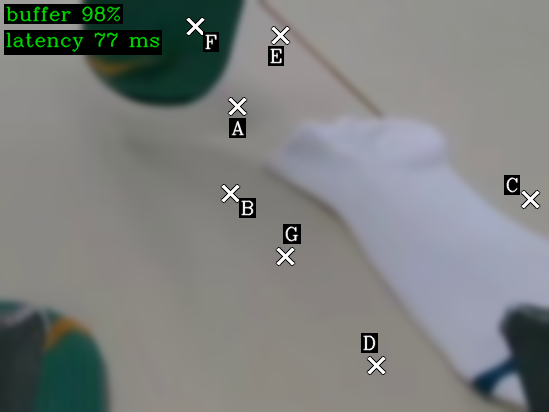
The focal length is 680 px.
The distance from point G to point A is 13.8cm.
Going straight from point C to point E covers 23.0cm.
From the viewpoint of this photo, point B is 34.7cm away.
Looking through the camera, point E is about 51.5cm away.
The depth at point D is 26.5cm.
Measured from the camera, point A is 41.9cm away.
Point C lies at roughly 37.0cm from the camera.
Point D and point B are 12.3cm apart.
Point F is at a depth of 34.0cm.
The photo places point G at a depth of 31.2cm.
